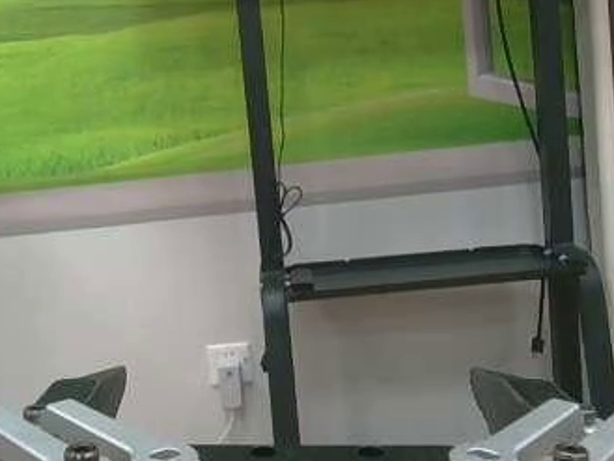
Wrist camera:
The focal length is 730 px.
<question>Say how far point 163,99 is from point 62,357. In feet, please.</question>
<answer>2 ft</answer>
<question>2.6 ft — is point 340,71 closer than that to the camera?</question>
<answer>No</answer>
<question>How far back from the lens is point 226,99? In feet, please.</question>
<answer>5 ft</answer>
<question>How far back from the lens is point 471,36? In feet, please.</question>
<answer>5 ft</answer>
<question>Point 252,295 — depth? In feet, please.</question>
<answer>5 ft</answer>
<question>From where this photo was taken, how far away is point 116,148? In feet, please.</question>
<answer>5 ft</answer>
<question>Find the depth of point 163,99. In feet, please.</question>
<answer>5 ft</answer>
